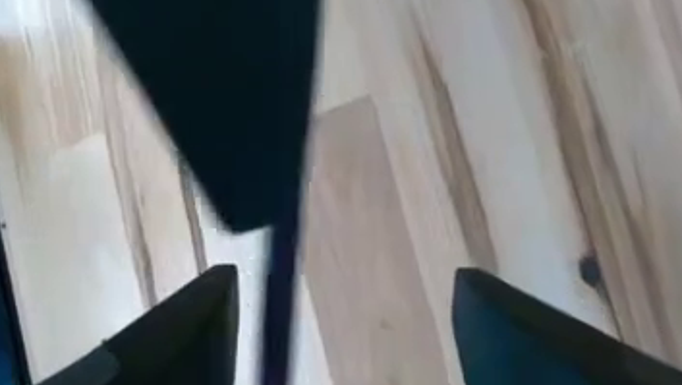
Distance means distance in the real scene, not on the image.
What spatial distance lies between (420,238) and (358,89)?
53 millimetres

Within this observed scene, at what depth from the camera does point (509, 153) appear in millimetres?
189

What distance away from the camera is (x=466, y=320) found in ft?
0.336

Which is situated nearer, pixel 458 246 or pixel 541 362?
pixel 541 362

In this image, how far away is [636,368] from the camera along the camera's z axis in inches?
2.90

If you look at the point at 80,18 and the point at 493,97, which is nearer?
the point at 493,97

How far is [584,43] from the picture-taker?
17.7cm

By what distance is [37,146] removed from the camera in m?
0.301

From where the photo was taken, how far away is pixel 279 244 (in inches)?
3.62

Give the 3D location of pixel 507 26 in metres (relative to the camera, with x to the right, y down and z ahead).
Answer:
(0.048, -0.048, 0.186)

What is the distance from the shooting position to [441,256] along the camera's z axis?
7.93 inches

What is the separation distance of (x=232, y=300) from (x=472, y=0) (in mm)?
133

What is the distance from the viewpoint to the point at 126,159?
27.0cm

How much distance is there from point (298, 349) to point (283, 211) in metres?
0.155

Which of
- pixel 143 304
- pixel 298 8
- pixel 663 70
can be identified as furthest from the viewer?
pixel 143 304

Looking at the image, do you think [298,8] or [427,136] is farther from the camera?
[427,136]

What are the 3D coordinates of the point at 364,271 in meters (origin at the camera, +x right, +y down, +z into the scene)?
(0.007, 0.027, 0.215)

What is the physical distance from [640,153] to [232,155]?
131 millimetres

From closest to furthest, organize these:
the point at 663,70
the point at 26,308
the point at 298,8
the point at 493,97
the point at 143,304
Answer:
1. the point at 298,8
2. the point at 663,70
3. the point at 493,97
4. the point at 143,304
5. the point at 26,308

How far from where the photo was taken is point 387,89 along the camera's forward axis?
0.206m

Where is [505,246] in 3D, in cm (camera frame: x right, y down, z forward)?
(4.8, 1.6, 19.2)

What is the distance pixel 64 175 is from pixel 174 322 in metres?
0.242
